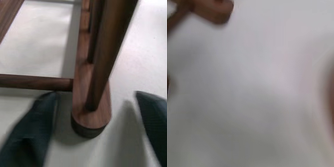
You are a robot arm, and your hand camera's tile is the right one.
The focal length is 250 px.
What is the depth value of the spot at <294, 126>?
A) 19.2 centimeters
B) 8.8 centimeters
A
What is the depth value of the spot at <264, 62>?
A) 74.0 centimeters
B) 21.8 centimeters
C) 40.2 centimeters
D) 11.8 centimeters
B
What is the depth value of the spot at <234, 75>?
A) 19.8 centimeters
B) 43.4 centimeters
A
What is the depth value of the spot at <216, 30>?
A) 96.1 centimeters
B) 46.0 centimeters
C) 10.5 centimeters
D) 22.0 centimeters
D
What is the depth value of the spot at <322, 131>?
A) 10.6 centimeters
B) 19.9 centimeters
B
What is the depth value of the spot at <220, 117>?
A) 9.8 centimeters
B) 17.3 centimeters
B
